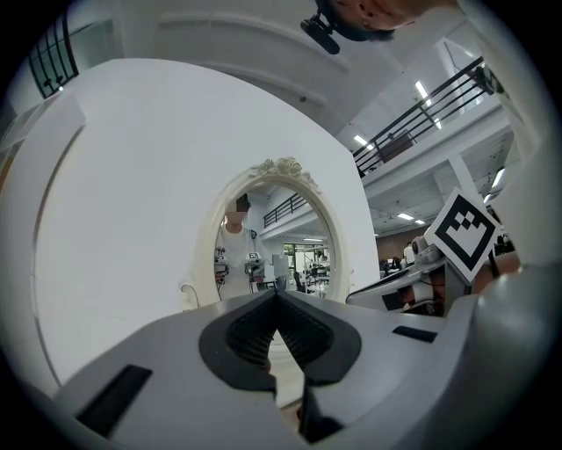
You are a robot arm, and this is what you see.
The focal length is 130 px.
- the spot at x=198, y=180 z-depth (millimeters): 341
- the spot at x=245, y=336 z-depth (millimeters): 65
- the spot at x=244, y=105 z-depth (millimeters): 539
